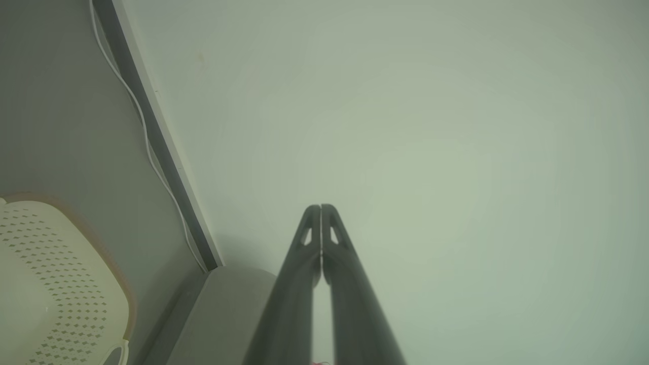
Q: camera to the spot at pixel 90,88 distance pls
A: Around 50.0 centimetres
Q: Give an estimate of the distance between the spot at pixel 87,291 and the spot at pixel 582,314.
A: Around 156.9 centimetres
Q: Compute the depth of the spot at pixel 306,51 in camera coordinates.
A: Around 54.7 centimetres
Q: Estimate the distance between the camera and the spot at pixel 582,314.
A: Around 94.2 centimetres
Q: Please report the distance between the lens and the spot at pixel 87,291.
A: Around 39.2 centimetres
